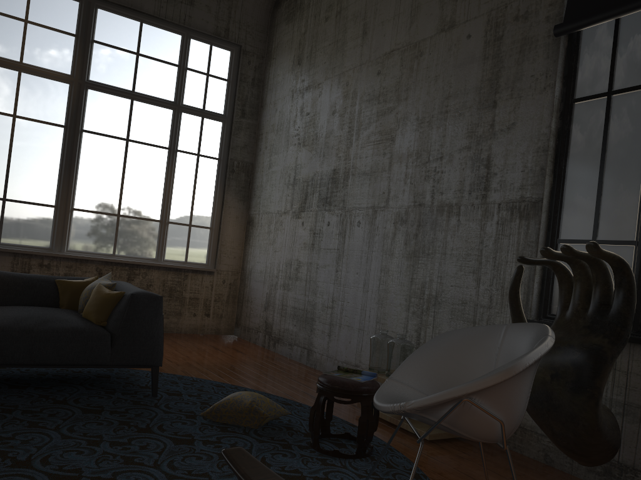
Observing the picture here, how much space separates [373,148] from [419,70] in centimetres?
93

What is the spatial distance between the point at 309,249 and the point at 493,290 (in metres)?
2.88

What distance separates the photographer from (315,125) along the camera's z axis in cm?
702

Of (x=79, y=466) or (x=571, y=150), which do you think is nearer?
(x=79, y=466)

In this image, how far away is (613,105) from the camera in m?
3.81

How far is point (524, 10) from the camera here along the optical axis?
4.42 meters

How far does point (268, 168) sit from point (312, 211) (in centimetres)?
150

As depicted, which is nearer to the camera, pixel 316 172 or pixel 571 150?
pixel 571 150

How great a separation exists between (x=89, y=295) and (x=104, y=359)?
0.65 m

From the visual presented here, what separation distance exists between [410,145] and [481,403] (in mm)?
3491

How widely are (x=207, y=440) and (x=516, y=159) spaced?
121 inches

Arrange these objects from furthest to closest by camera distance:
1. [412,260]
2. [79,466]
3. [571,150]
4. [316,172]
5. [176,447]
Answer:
[316,172], [412,260], [571,150], [176,447], [79,466]

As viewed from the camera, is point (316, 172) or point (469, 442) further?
point (316, 172)

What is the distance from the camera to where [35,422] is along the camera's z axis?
352cm

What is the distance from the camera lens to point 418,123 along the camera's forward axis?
5.35 m

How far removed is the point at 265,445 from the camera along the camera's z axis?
3.56m

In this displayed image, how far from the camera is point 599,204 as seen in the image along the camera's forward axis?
382 centimetres

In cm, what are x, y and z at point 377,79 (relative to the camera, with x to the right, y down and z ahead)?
(62, -193, 599)

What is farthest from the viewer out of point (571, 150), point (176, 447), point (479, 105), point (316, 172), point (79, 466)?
point (316, 172)

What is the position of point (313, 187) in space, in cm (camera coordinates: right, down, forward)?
(-9, -88, 690)

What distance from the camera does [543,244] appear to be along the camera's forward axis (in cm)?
411

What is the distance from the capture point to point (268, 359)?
6726 millimetres

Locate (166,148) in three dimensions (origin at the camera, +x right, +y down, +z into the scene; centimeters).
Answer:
(-218, -155, 783)
